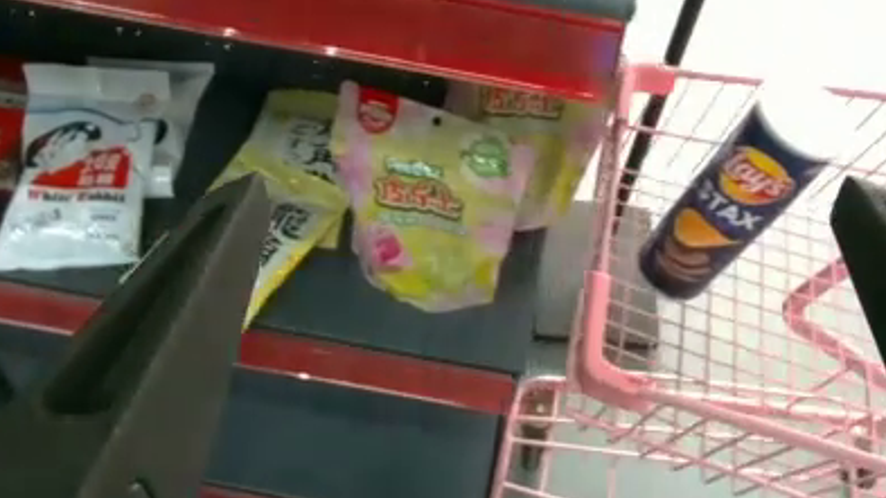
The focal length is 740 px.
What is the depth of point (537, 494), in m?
1.01
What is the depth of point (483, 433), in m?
1.06
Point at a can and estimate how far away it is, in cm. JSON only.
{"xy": [787, 138], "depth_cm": 48.1}
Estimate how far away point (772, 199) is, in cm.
51.8
